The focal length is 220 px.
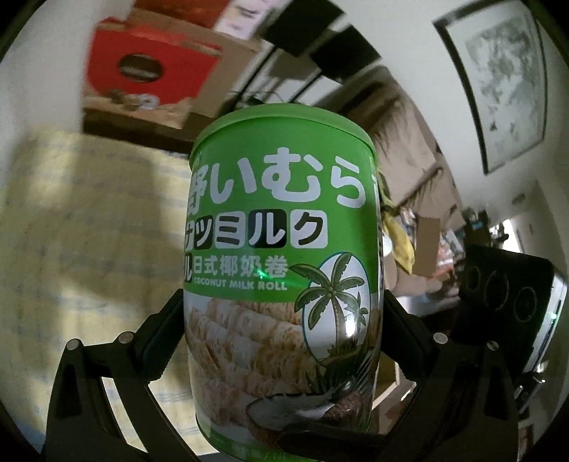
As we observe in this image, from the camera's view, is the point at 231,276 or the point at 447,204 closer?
the point at 231,276

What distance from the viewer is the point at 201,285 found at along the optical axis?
7.4 cm

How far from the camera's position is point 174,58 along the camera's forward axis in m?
0.311

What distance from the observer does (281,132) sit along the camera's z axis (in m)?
0.076

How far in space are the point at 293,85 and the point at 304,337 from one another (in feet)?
3.548

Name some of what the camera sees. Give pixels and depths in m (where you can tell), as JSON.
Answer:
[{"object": "can", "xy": [280, 269], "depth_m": 0.067}, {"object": "yellow checked cloth", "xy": [89, 248]}]

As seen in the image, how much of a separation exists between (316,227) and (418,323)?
60 mm

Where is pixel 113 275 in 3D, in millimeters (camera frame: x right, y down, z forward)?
(-180, 50, 180)

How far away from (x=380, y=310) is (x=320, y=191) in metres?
0.054

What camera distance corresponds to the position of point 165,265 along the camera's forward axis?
0.740ft

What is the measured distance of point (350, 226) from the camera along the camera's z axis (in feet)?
0.245

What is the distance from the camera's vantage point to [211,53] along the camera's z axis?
33.7 centimetres

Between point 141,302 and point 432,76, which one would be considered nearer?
point 141,302

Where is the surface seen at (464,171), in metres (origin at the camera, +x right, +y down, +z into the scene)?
(1.657, -0.529, 1.438)

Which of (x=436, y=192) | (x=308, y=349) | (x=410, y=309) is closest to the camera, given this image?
(x=308, y=349)

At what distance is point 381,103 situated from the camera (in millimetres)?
791

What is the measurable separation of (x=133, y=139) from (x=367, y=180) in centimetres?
61.2

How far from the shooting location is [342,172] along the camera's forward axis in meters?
0.078
